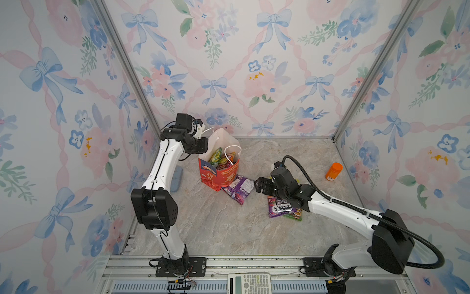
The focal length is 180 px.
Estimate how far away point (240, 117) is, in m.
1.15
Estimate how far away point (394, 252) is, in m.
0.42
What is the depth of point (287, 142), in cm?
121.4
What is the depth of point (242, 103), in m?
1.08
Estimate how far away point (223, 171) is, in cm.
80.9
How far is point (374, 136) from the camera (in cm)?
93.0
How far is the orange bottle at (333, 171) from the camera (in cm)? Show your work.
Physical span ~ 11.6 cm
Opposite edges: (325, 179), (341, 163)
Apparent span = sqrt((341 - 325)**2 + (179 - 163)**2) = 23 px
Distance from the camera = focal length * physical span / apparent span = 180 * 11.6 / 23 = 90.8 cm
